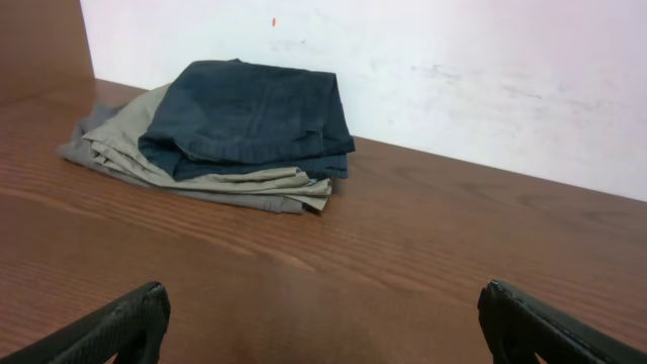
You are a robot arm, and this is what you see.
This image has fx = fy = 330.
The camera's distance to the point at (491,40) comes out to 501 millimeters.
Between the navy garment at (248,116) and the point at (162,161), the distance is 124 millimeters.
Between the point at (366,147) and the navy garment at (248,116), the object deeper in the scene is the point at (366,147).
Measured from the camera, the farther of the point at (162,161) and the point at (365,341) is the point at (162,161).
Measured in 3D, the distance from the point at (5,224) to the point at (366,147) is 476 millimeters.
